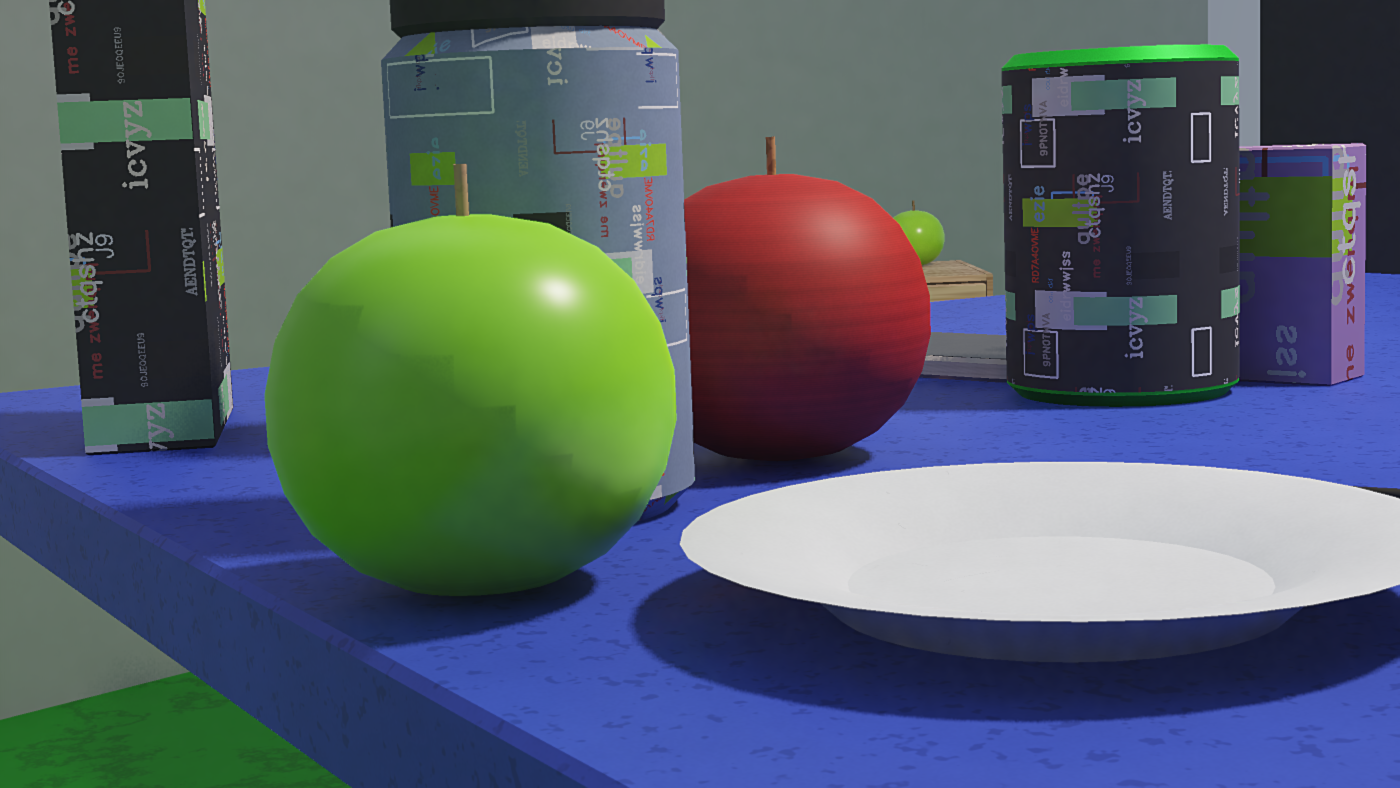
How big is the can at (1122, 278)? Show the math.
True span ≈ 10.9 cm
Edges: (1119, 47), (1125, 406)
Span in the image = √((1125 − 1119)² + (406 − 47)²) = 359 px
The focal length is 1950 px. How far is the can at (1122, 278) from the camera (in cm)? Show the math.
Depth = focal length × true span ÷ span in the image = 1950 × 10.9 ÷ 359 = 59.2 cm
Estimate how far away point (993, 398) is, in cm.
63.3
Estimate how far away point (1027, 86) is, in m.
0.60
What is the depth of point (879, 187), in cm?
438.4
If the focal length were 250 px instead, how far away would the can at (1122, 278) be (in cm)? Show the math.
Depth = focal length × true span ÷ span in the image = 250 × 10.9 ÷ 359 = 7.6 cm
